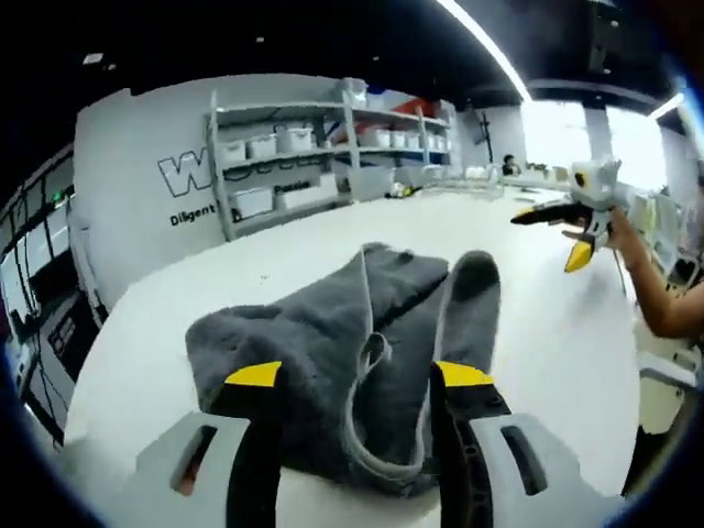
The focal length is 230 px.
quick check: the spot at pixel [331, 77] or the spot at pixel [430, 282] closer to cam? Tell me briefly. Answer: That would be the spot at pixel [430, 282].
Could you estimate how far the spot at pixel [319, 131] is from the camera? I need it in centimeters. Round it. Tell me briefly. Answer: 289 cm, roughly.
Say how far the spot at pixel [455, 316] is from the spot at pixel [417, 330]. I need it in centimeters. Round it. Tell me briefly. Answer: Roughly 5 cm.
